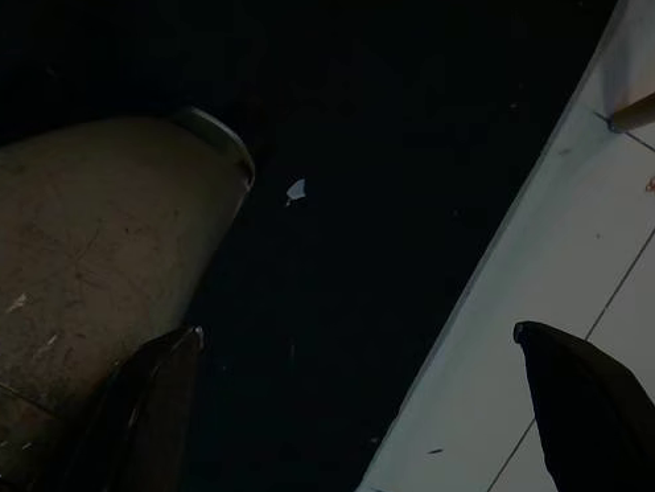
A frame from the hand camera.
Relative to the camera, pixel x=369, y=398 sits at a depth of 68.8 cm.
Taking depth into account, pixel x=363, y=97 and pixel x=369, y=398 are 37.6 cm apart.
The estimated depth of pixel x=465, y=201 from the camera is 64.6 cm.
Pixel x=589, y=17 sits 61.6 cm from the camera.
